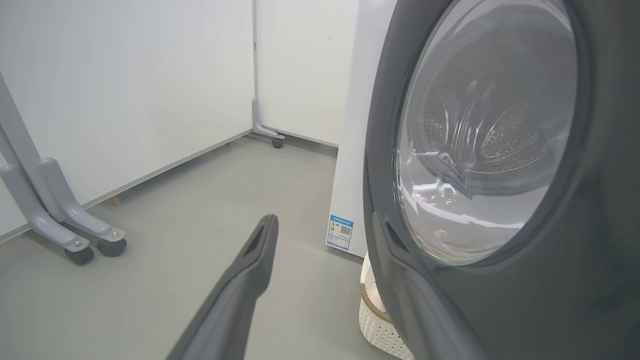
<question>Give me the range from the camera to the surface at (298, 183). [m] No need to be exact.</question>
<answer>1.05 meters.</answer>
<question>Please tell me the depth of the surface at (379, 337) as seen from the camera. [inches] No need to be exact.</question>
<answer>19 inches.</answer>
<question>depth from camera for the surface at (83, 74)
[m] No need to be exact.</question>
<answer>0.61 meters.</answer>
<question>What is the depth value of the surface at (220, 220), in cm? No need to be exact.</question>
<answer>81 centimeters.</answer>
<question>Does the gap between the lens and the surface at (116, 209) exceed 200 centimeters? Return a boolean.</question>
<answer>False</answer>
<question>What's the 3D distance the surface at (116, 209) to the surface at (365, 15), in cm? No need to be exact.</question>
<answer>92 centimeters.</answer>
